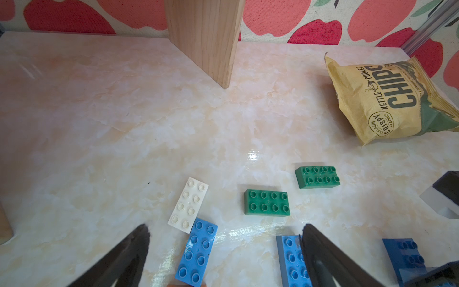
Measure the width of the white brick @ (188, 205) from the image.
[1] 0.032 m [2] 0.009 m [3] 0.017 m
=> 1
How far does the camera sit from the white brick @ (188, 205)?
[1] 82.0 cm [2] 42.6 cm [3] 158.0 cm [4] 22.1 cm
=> 4
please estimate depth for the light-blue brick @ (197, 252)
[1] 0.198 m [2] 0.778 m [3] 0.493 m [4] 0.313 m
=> 1
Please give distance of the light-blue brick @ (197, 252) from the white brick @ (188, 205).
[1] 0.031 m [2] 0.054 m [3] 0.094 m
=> 2
